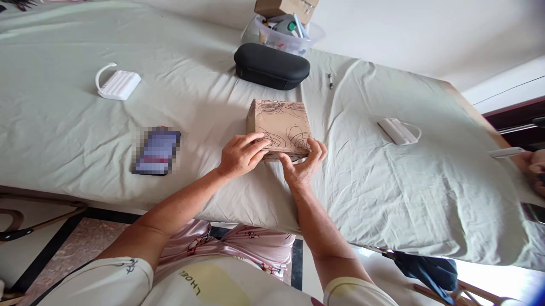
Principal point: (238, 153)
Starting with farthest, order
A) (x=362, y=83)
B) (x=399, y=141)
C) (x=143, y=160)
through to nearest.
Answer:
(x=362, y=83)
(x=399, y=141)
(x=143, y=160)

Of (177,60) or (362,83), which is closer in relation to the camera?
(177,60)

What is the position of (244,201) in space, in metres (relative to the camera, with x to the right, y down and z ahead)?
(0.015, 0.158, 0.335)

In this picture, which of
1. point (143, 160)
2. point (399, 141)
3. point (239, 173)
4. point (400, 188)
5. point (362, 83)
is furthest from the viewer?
point (362, 83)

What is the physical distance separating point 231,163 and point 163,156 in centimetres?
21.0

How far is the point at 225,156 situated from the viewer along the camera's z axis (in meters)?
0.287

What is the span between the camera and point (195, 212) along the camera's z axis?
0.283 metres

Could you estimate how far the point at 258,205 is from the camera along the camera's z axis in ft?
1.101

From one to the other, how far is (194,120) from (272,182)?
0.337m

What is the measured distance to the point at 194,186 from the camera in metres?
0.289

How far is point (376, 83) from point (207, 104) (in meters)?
0.885

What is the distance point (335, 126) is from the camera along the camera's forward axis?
0.495 metres

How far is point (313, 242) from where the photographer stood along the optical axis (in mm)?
285

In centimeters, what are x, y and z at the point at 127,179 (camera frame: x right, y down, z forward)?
(-26.3, 8.1, 31.9)

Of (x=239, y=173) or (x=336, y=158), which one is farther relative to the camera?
(x=336, y=158)

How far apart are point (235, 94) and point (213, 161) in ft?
1.166

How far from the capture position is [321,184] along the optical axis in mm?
385

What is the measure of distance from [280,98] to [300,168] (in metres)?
0.411

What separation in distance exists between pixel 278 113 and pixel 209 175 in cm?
26.4

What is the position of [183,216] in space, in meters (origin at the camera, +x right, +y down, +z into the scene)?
(-0.109, 0.165, 0.267)

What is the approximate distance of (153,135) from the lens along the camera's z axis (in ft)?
1.162

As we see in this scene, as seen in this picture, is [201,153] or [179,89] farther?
[179,89]

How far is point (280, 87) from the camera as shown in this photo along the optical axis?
20.19 inches
